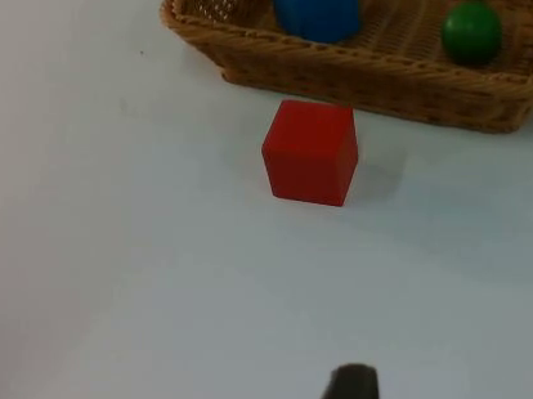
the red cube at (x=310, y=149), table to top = 5.0 centimeters
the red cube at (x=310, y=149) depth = 48.5 centimeters
